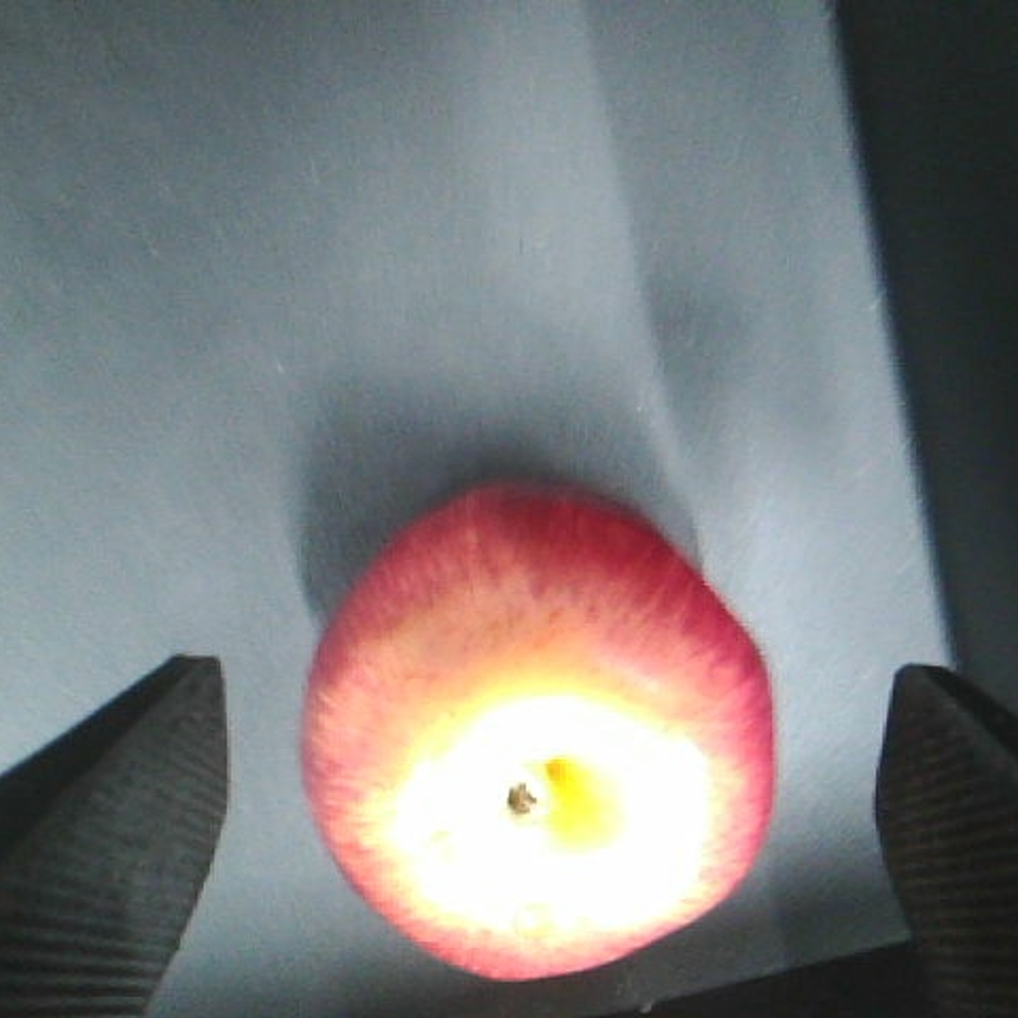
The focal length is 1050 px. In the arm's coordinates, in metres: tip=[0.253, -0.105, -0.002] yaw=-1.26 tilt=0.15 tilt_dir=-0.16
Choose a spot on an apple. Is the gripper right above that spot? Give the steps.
Apple: at (539, 732)
Spot straight below the gripper: (563, 664)
Offset right in the picture: about -0.003 m
Offset up in the picture: about -0.010 m
Picture right, in the arm's axes = (cos(yaw), sin(yaw)) = (cos(-1.26), sin(-1.26)) = (0.306, -0.952)
Picture up, in the arm's axes = (-sin(yaw), cos(yaw)) = (0.952, 0.306)
Move = offset right * picture right + offset up * picture up = -0.003 * (0.306, -0.952) + (-0.010) * (0.952, 0.306) = (-0.010, 0.000) m
New position = tip + move = (0.253, -0.105) + (-0.010, 0.000) = (0.243, -0.105) m
Distance to move = sqrt((-0.010)^2 + 0.000^2) = 0.010 m
Lined up (within 0.02 m)? 0.010 < 0.02, so yes
